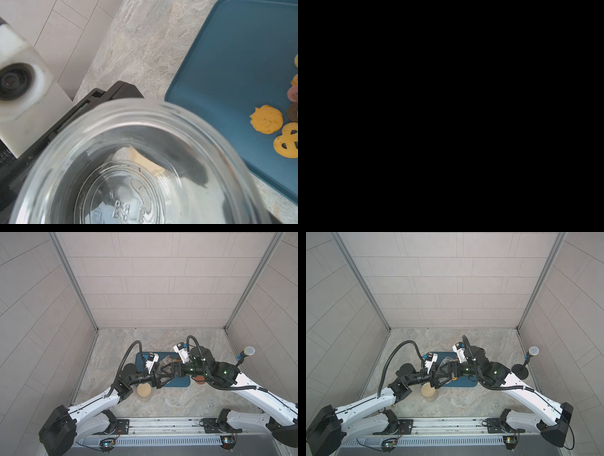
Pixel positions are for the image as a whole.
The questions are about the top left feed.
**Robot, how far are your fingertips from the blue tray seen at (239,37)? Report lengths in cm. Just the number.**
37

